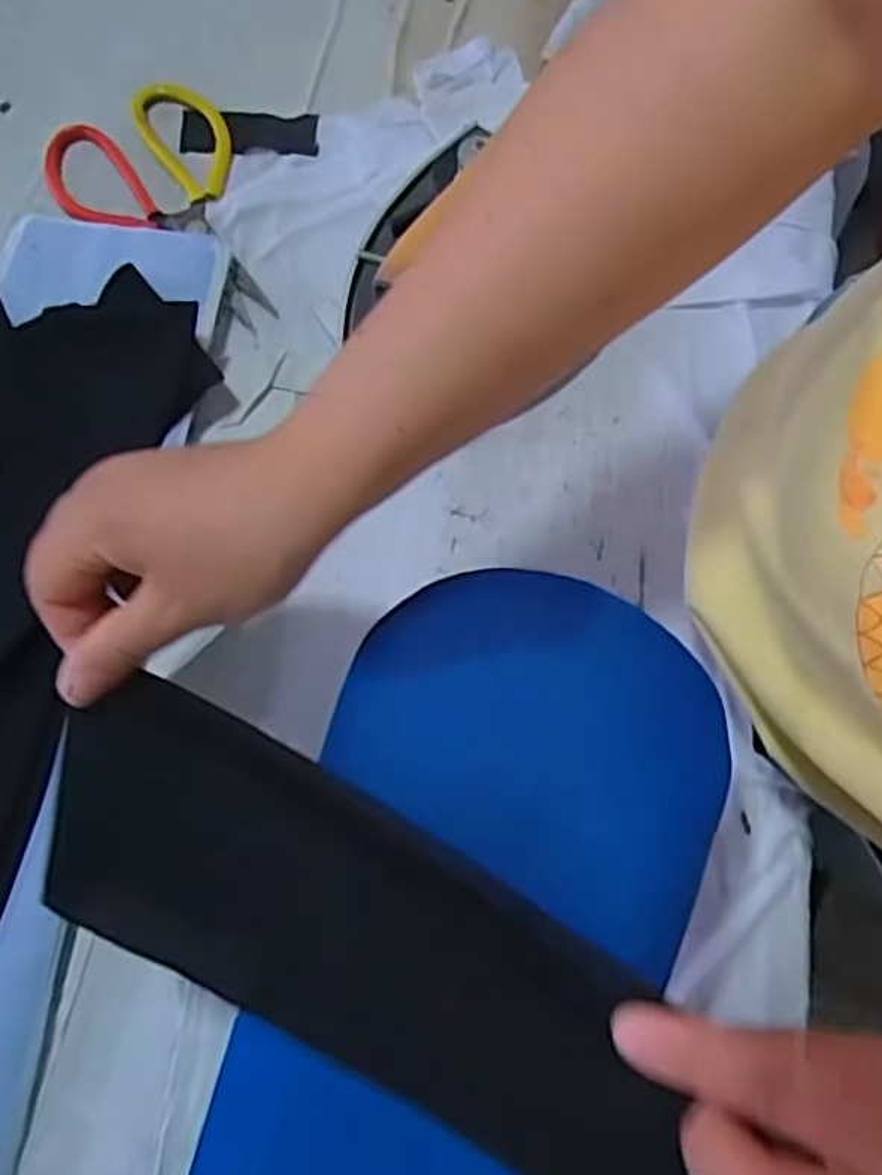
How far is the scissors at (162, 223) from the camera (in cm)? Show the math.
Edges: (77, 123), (277, 317)
Actual size across the line of sight ≈ 16.3 cm
Apparent size = sqrt((277 - 77)^2 + (317 - 123)^2) = 279 px
Focal length ≈ 850 px
Depth = focal length * actual size / apparent size = 850 * 16.3 / 279 = 49.7 cm
